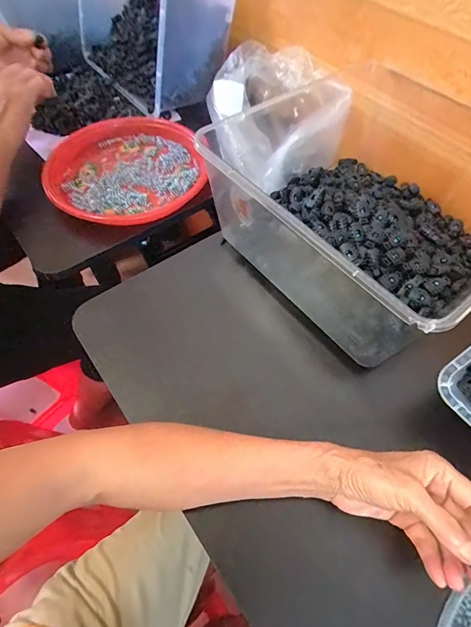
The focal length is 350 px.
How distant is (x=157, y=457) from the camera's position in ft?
0.93

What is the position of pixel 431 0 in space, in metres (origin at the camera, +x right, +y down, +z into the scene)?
(0.216, -0.346, 0.389)

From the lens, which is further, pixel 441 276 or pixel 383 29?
pixel 383 29

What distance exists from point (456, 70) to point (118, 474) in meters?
0.54

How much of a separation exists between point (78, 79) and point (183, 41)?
286 mm

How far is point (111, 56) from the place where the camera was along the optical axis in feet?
2.23

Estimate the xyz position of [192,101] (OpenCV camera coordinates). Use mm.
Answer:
(-77, -384, 636)

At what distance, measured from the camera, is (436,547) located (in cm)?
26.7

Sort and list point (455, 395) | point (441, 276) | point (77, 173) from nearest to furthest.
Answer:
point (455, 395)
point (441, 276)
point (77, 173)

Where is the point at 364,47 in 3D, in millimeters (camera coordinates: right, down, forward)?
(171, -351, 464)

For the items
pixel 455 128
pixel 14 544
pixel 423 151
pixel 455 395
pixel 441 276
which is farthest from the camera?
pixel 423 151

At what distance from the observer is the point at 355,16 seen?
46.5 centimetres

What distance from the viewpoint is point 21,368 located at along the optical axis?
2.121ft

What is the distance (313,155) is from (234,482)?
0.44m

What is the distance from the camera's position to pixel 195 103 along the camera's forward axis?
2.107 feet

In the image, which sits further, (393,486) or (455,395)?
(455,395)

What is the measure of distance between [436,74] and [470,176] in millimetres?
127

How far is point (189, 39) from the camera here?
22.02 inches

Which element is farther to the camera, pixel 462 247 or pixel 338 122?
pixel 338 122

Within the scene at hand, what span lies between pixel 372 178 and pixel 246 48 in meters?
0.29

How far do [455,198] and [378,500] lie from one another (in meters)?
0.40

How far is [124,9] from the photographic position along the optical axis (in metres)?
0.74

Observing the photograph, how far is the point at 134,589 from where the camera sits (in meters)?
0.44
